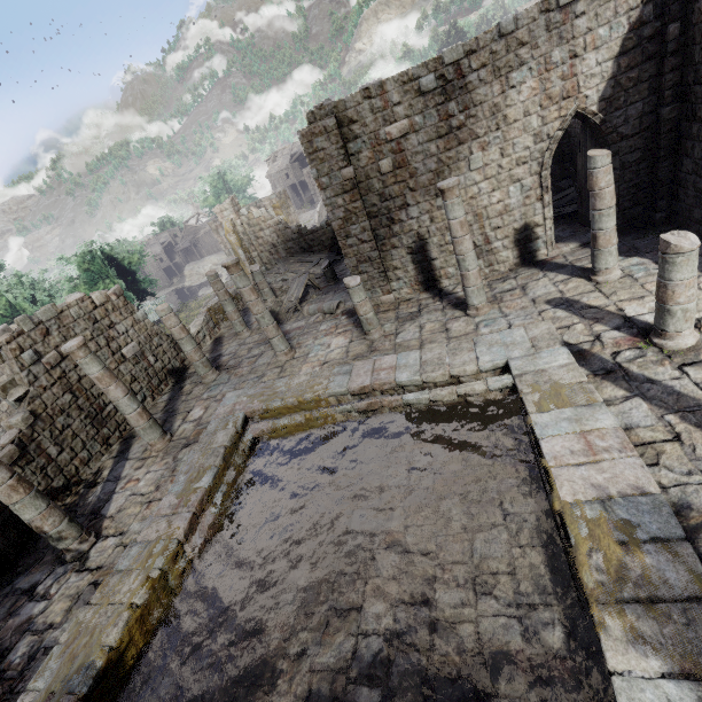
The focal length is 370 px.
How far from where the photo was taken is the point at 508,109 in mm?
10916

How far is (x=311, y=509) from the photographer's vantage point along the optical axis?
770 centimetres

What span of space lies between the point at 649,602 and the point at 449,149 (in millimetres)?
11973

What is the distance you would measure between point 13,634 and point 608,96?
64.0ft

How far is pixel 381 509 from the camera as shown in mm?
7015

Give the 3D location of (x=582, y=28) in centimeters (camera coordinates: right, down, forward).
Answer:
(610, -850, 974)

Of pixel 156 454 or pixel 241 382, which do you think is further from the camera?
pixel 241 382

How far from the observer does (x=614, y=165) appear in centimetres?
1113

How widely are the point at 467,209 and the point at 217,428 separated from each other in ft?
35.3

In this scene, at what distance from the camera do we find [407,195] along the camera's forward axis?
41.2 ft

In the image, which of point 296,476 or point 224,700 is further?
point 296,476

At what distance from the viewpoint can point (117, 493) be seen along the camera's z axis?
10535 millimetres

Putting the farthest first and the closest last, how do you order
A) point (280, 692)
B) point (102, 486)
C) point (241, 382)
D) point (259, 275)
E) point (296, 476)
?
point (259, 275) → point (241, 382) → point (102, 486) → point (296, 476) → point (280, 692)

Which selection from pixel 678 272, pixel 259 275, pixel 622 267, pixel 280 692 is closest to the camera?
pixel 280 692

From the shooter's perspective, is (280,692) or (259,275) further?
(259,275)

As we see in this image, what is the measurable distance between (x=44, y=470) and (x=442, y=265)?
14.4m

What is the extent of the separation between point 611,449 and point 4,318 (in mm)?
40500

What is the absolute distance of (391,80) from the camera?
11.0m

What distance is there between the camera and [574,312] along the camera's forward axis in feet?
31.1

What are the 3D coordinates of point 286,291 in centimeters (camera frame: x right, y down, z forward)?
(-352, -321, 2017)

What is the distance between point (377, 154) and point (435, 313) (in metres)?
5.51

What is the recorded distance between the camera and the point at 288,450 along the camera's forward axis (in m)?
9.64

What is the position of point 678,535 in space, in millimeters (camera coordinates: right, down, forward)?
(4005, 2251, 4375)
